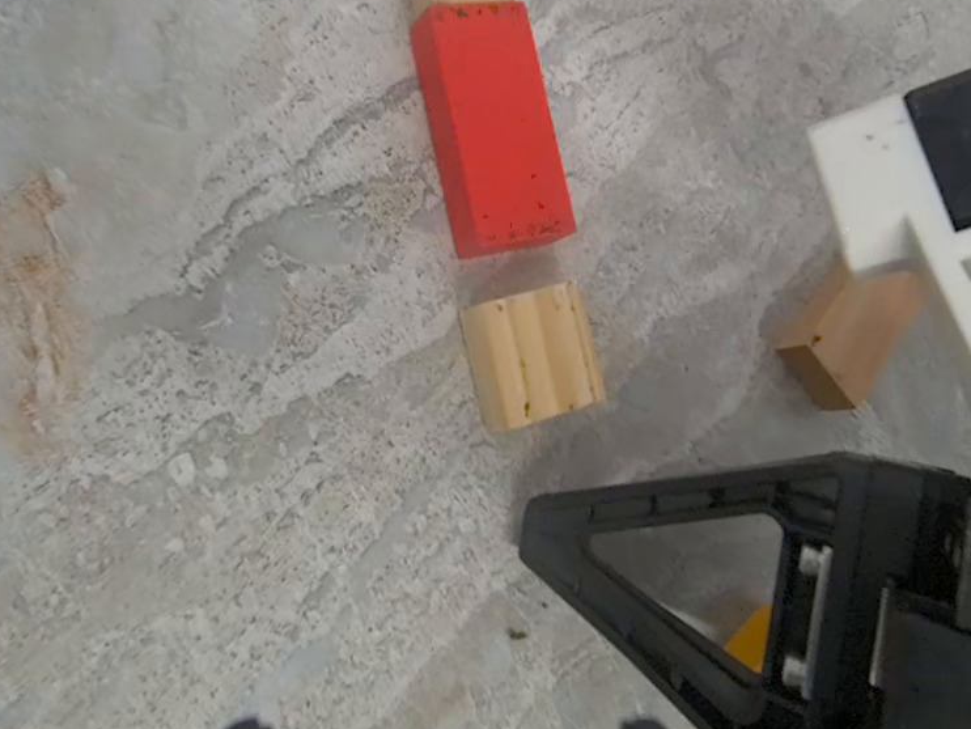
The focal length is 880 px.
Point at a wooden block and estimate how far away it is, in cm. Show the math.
Location: (533, 359)
Edge pixels: (473, 372), (592, 342)
Apparent span = √((592 − 473)² + (372 − 342)²) = 123 px
Real span ≈ 3.1 cm
Depth = focal length × real span / apparent span = 880 × 3.1 / 123 = 22.2 cm
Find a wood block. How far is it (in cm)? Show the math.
Location: (848, 326)
Edge pixels: (806, 304), (889, 354)
Apparent span = √((889 − 806)² + (354 − 304)²) = 97 px
Real span ≈ 2.9 cm
Depth = focal length × real span / apparent span = 880 × 2.9 / 97 = 26.3 cm
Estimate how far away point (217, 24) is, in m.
0.21
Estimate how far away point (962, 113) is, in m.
0.18
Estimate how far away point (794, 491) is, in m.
0.18
